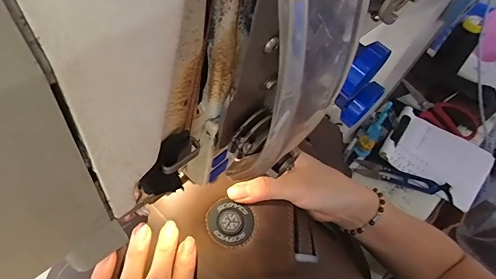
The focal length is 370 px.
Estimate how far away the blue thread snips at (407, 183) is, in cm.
52.8
